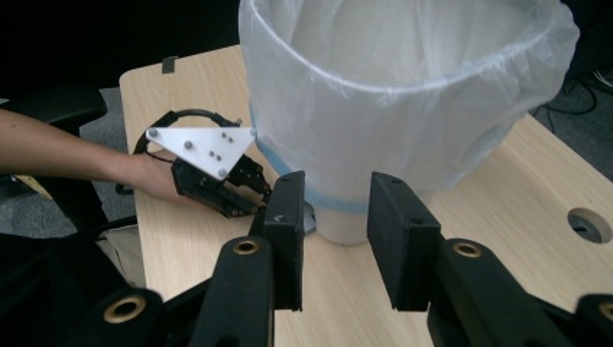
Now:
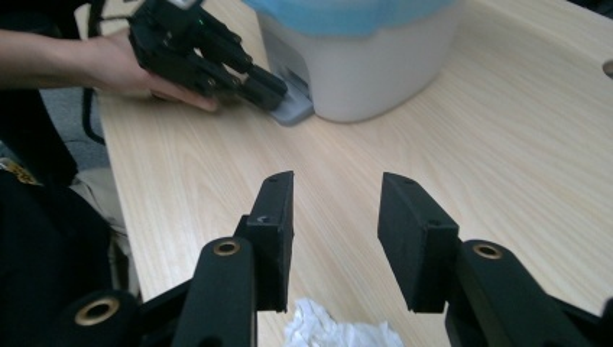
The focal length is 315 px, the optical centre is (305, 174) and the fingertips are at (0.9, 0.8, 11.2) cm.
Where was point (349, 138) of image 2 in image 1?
[342, 259]
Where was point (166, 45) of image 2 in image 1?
[202, 185]
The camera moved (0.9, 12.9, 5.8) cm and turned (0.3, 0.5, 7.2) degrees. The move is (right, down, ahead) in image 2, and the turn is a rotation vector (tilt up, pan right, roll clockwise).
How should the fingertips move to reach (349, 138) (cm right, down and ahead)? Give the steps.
Same point in image 1: (342, 259)
Lens distortion: small
Corrected for the turn = (342, 259) rotated by (-0.3, -0.5, -7.2) degrees = (350, 256)
Disparity in y = 256 - 138 = 118 px
Pixels from centre = 256 - 174 = 82 px
Depth = (focal length * move down - pixels from centre * move ahead) / disparity = (315 * 12.9 - 82 * 5.8) / 118 = (4063.5 - 475.6) / 118 = 3587.9 / 118 = 30.4 cm
Right of the camera = (x - centre x) * depth / focal length = (349 - 305) * 30.4 / 315 = 4.2 cm
Down from the camera = (y - centre y) * depth / focal length = (138 - 174) * 30.4 / 315 = -3.5 cm
Offset = (right, down, depth) - fingertips = (4.2, -3.5, 30.4) - (0.9, 0.8, 11.2) = (3.3, -4.3, 19.2) cm
Between the fingers? no
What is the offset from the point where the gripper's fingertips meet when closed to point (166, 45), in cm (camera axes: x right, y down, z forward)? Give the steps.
Same point in image 1: (202, 185)
Lens distortion: small
Corrected for the turn = (202, 185) rotated by (-0.3, -0.5, -7.2) degrees = (201, 200)
Disparity in y = 200 - 45 = 155 px
Pixels from centre = 200 - 174 = 26 px
Depth = (focal length * move down - pixels from centre * move ahead) / disparity = (315 * 12.9 - 26 * 5.8) / 155 = (4063.5 - 150.8) / 155 = 3912.7 / 155 = 25.2 cm
Right of the camera = (x - centre x) * depth / focal length = (166 - 305) * 25.2 / 315 = -11.1 cm
Down from the camera = (y - centre y) * depth / focal length = (45 - 174) * 25.2 / 315 = -10.3 cm
Offset = (right, down, depth) - fingertips = (-11.1, -10.3, 25.2) - (0.9, 0.8, 11.2) = (-12.0, -11.1, 14.0) cm
Between the fingers? no
